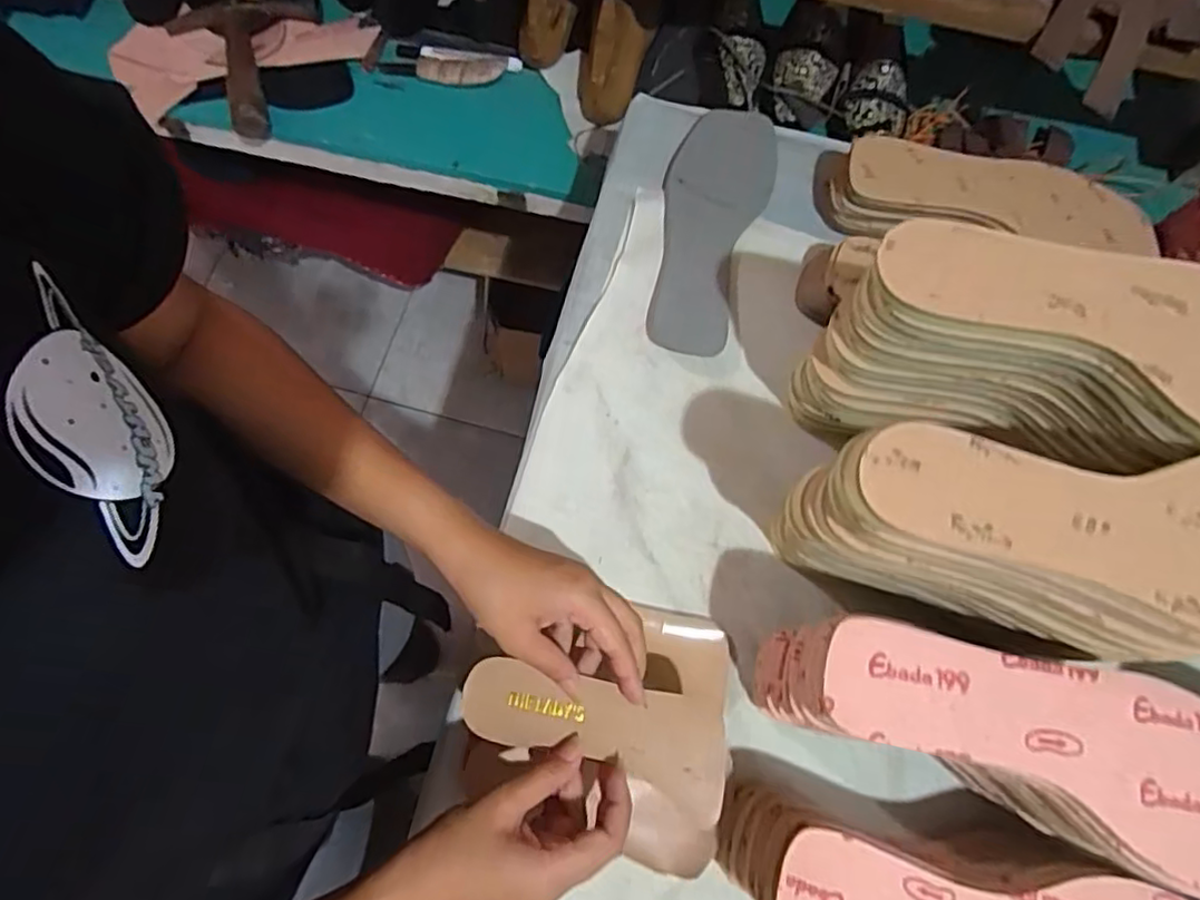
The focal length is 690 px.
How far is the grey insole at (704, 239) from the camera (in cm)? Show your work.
Edge pixels: (740, 111), (667, 349)
True size ≈ 20.7 cm
Size in pixels = √((740 − 667)² + (349 − 111)²) = 249 px
Depth = focal length × true size / size in pixels = 690 × 20.7 / 249 = 57.4 cm
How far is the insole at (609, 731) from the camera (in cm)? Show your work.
Edge pixels: (468, 673), (725, 776)
True size ≈ 15.9 cm
Size in pixels = √((725 − 468)² + (776 − 673)²) = 277 px
Depth = focal length × true size / size in pixels = 690 × 15.9 / 277 = 39.6 cm
